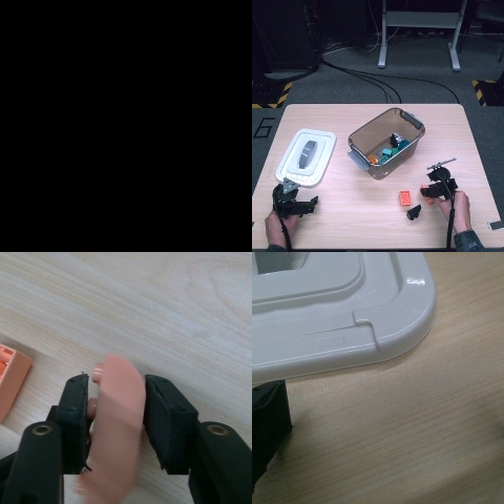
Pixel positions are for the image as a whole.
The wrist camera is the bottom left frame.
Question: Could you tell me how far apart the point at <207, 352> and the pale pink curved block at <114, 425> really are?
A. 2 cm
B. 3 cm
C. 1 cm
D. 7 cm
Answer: D

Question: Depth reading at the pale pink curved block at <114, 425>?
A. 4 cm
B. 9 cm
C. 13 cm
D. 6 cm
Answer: B

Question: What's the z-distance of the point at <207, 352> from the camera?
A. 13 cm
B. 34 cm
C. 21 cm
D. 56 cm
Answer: A

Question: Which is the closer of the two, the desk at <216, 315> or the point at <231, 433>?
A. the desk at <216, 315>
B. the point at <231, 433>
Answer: B

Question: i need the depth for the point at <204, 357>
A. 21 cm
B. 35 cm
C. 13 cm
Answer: C

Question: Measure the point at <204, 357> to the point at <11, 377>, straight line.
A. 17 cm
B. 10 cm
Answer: B

